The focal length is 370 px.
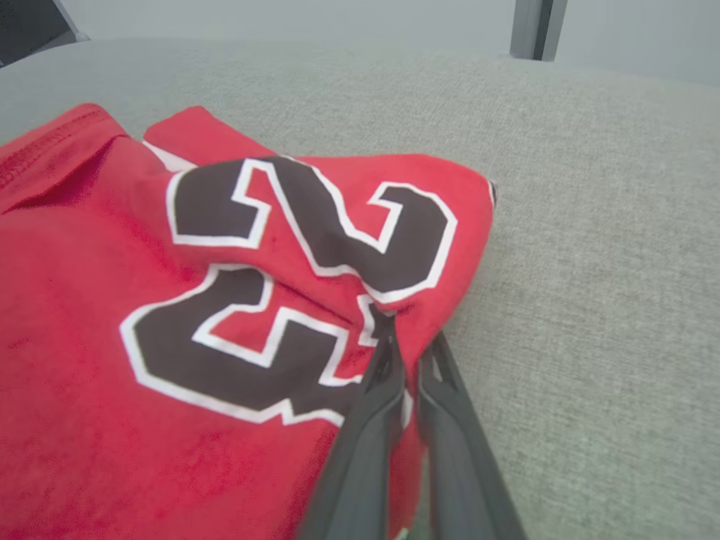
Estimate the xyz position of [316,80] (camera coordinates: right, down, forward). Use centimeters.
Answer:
(-3.0, -13.2, 27.4)

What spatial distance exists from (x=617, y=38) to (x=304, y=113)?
0.489 m

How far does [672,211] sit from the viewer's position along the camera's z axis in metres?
0.145

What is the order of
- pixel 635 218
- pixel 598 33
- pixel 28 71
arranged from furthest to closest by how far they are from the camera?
1. pixel 598 33
2. pixel 28 71
3. pixel 635 218

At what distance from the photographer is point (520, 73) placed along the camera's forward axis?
252 mm

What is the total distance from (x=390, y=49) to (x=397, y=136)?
15.2cm

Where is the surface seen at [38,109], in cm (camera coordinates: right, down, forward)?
(-25.3, -12.6, 32.1)

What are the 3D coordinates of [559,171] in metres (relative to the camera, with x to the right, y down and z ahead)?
(0.094, -0.047, 0.170)

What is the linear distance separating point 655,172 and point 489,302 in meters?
0.114

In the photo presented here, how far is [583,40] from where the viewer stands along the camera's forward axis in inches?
19.37

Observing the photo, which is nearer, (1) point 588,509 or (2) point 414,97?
(1) point 588,509

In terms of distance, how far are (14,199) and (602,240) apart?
0.825 ft

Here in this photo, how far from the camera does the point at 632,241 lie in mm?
137

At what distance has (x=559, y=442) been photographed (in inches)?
3.84

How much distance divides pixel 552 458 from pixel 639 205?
118mm

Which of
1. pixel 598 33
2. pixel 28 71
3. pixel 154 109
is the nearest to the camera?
pixel 154 109

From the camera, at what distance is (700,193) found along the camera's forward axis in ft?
0.492

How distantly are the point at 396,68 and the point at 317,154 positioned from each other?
123mm

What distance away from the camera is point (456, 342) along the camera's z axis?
0.122 m

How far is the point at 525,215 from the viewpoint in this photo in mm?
153

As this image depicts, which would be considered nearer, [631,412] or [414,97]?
[631,412]

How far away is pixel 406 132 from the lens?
0.678 ft
